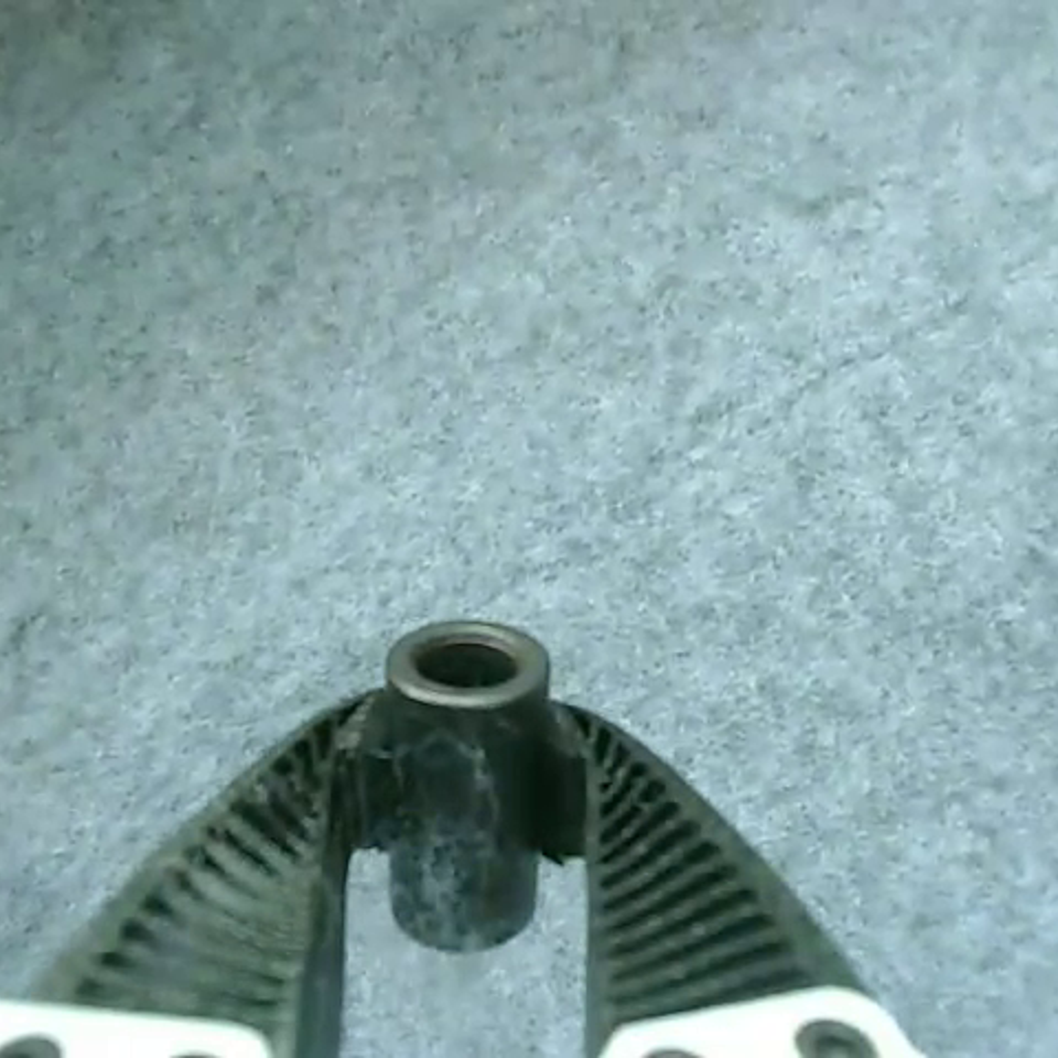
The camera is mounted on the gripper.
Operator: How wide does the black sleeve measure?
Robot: Approx. 2.6 cm
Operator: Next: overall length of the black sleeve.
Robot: Approx. 4.0 cm
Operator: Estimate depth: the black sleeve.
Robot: Approx. 11.1 cm
